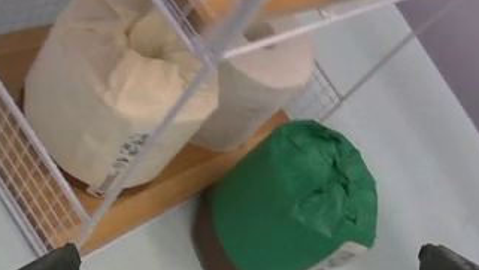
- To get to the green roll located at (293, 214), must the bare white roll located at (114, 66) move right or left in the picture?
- right
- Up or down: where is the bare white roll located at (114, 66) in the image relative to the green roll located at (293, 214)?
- up
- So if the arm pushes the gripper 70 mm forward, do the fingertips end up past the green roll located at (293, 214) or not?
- no
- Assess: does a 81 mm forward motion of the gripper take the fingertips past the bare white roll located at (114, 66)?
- no
